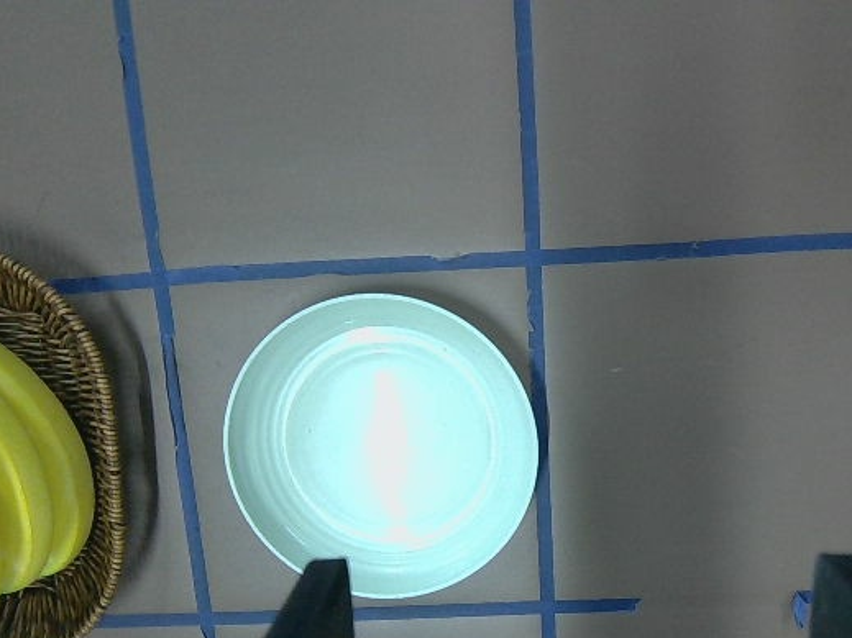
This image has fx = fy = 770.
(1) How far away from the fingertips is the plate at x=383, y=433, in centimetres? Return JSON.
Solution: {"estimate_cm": 35.7}
